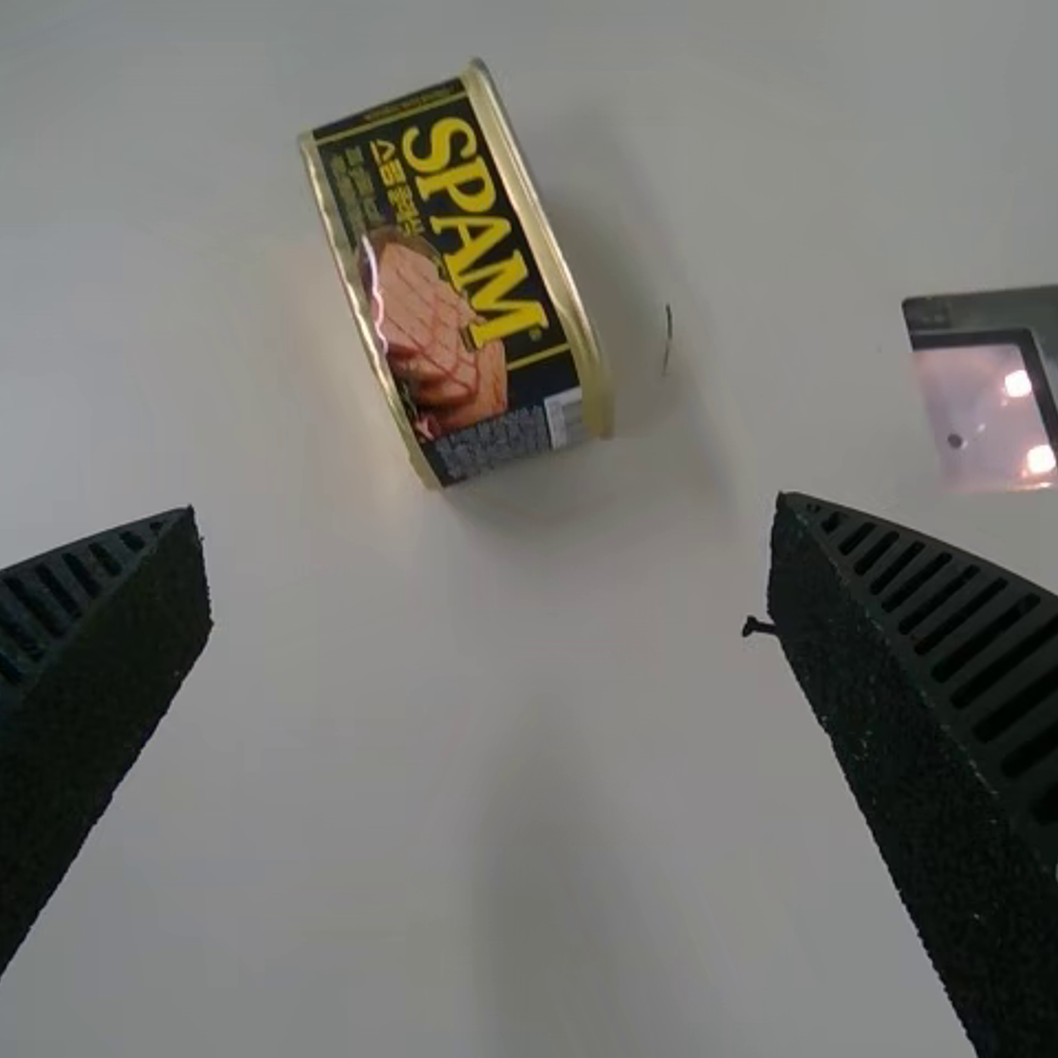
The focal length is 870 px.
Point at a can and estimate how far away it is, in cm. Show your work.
Position in the image: (461, 287)
Edge pixels: (384, 103), (525, 455)
Span in pixels = sqrt((525 - 384)^2 + (455 - 103)^2) = 379 px
Real span: about 9.5 cm
Depth = focal length * real span / span in pixels = 870 * 9.5 / 379 = 21.8 cm
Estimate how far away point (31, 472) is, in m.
0.246
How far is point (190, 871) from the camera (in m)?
0.212
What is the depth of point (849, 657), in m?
0.098
